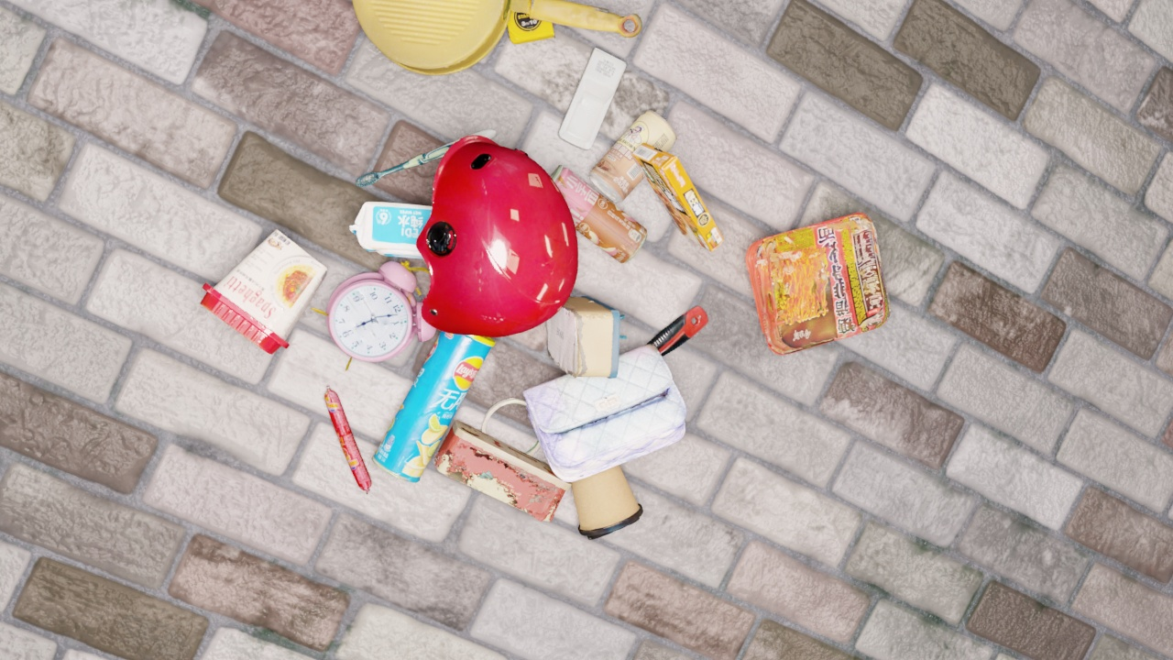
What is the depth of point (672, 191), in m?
1.068
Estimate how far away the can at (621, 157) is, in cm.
110.2
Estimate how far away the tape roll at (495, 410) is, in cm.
114.5
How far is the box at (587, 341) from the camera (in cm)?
105.8
